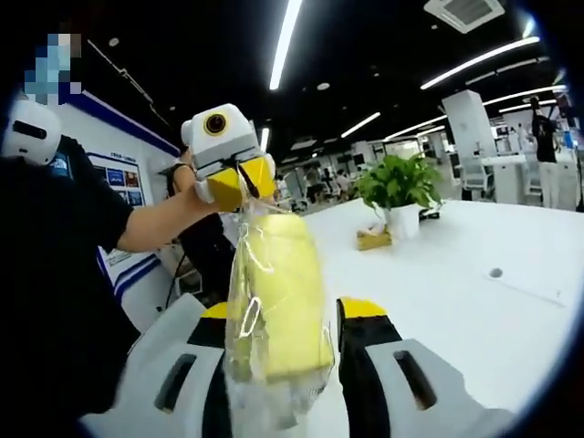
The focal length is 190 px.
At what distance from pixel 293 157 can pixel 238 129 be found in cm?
554.5

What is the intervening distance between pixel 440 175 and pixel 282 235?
738 mm

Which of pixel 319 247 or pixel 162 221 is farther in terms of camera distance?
pixel 319 247

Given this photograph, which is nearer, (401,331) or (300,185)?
(401,331)

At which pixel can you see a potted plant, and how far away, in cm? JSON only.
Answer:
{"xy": [397, 187], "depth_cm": 58.9}

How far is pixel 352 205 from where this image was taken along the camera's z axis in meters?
1.648

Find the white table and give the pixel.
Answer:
[456,283]

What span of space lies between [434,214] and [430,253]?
1.101 feet

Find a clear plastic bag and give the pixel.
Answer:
(266,401)

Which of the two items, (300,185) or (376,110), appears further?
(300,185)

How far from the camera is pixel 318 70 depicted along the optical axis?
7.999 feet

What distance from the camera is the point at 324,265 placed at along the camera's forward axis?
2.221 feet

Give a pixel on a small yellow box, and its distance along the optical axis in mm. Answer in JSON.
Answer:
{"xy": [372, 239], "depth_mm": 661}

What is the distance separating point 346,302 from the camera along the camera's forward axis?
9.8 cm

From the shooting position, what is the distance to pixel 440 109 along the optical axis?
141.55 inches

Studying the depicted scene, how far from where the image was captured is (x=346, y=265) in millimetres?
616

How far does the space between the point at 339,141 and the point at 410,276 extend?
5387 millimetres

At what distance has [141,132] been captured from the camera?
1862 mm

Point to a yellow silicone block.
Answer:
[278, 292]

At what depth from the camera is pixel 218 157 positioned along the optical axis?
0.194m

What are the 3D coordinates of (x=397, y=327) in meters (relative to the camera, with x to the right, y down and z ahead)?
(0.198, 0.213, 0.283)

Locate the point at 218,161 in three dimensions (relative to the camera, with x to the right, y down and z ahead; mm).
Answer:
(-83, -60, 197)
